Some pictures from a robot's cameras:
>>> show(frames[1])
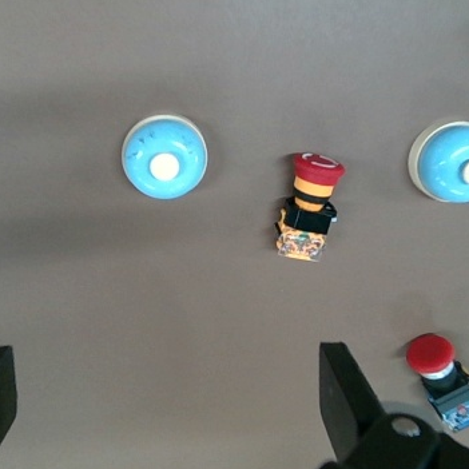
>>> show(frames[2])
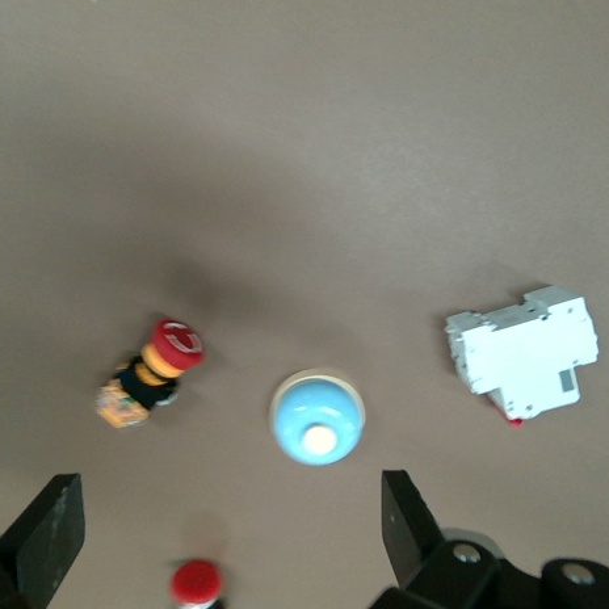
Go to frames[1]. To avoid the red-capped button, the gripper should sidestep left.
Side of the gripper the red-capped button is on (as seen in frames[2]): left
